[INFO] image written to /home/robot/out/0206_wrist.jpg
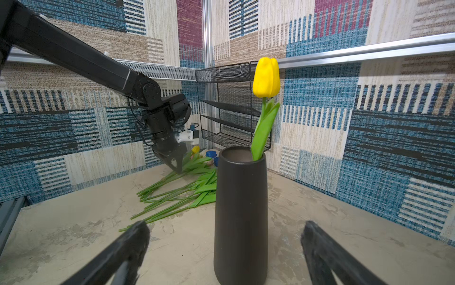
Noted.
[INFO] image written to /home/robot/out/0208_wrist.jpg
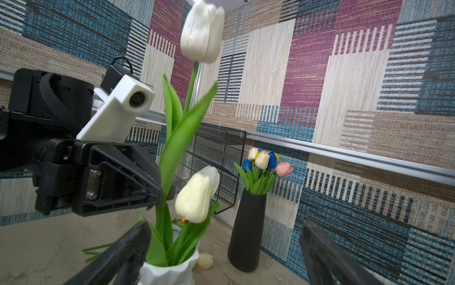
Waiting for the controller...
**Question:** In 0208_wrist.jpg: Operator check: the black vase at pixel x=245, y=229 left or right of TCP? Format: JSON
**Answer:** {"result": "right"}

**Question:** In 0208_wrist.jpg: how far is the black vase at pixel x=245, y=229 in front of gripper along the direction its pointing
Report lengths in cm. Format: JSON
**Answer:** {"result_cm": 24.8}

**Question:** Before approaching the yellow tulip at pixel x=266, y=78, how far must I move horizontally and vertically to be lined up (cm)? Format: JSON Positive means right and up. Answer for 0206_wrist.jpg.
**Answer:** {"right_cm": 4.9, "up_cm": 6.5}

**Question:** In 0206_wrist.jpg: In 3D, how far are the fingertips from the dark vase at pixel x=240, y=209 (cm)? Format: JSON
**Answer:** {"result_cm": 13.6}

